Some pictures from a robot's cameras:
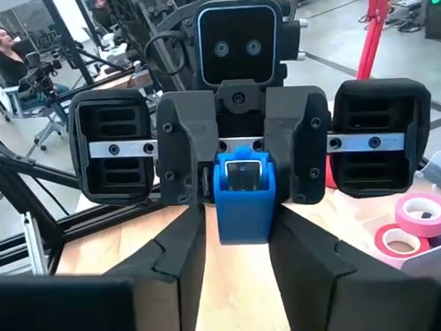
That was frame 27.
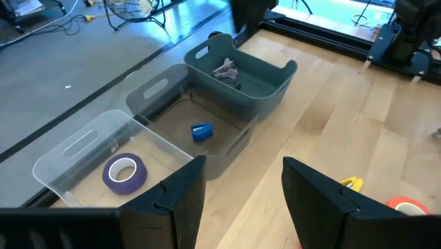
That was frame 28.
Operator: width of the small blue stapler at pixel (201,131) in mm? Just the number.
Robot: 39
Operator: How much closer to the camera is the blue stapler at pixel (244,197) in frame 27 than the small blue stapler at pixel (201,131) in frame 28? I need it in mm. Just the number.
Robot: 314
